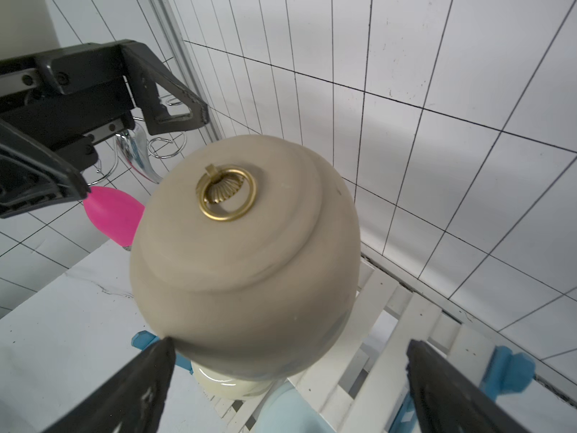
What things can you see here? A rounded beige object with a ring on it, a white slatted rack, some blue pieces, something bright pink, black gripper parts and a tiled wall.
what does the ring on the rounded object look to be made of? Brass or gold-coloured metal
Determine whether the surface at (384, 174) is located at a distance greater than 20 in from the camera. Nope.
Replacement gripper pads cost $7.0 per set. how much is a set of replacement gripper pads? $7.0 per set
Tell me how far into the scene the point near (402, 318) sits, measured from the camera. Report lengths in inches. 6.7 in.
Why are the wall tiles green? They're not green, they're white.
